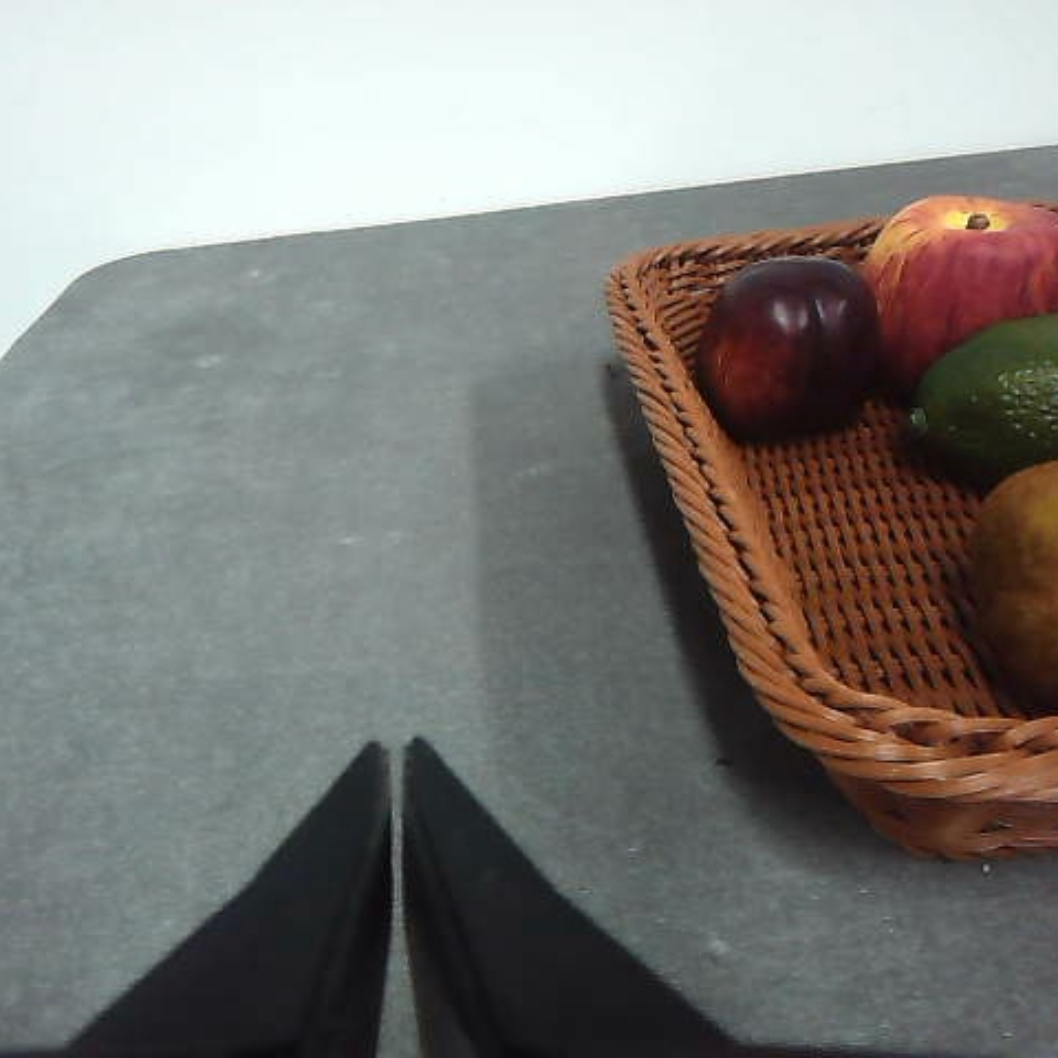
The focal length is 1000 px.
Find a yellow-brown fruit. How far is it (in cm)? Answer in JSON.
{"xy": [1032, 580], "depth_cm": 23.6}
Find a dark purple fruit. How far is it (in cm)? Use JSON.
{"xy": [792, 342], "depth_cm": 34.0}
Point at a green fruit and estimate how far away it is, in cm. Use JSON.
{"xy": [1010, 391], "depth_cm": 30.5}
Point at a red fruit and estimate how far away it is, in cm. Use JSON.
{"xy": [970, 267], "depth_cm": 33.6}
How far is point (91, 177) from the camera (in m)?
0.690
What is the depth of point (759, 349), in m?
0.345
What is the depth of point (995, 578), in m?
0.250
